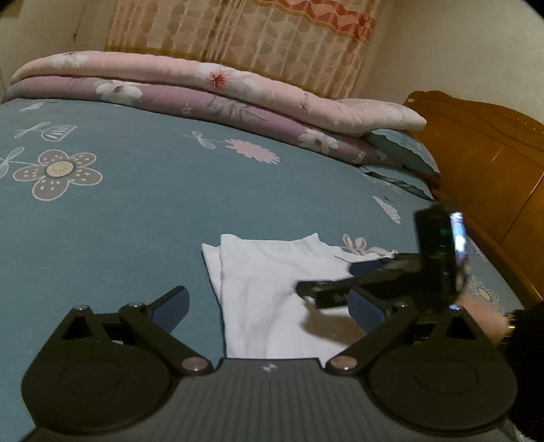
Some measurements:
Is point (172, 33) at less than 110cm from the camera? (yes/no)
No.

